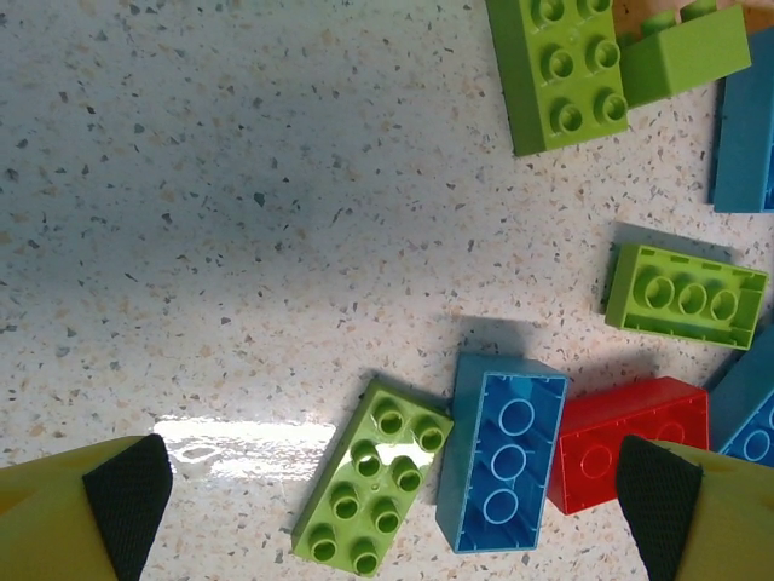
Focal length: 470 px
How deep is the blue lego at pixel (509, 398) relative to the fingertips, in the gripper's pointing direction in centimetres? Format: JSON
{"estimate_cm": 5.4}
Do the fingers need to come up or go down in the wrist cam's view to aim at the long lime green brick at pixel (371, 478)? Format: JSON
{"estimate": "down"}
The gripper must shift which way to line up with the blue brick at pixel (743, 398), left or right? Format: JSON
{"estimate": "right"}
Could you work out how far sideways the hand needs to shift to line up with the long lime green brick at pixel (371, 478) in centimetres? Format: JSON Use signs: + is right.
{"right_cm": -0.7}
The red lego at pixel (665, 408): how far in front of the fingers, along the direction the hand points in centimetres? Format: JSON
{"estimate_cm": 6.7}
